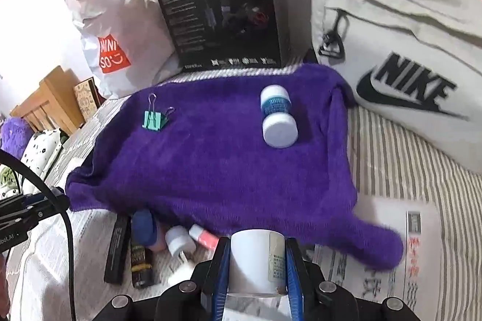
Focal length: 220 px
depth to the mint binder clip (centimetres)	29.3
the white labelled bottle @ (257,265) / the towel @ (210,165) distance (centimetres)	16.5
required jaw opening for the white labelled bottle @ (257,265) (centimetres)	2.5
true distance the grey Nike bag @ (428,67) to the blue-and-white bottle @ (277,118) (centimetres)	17.6
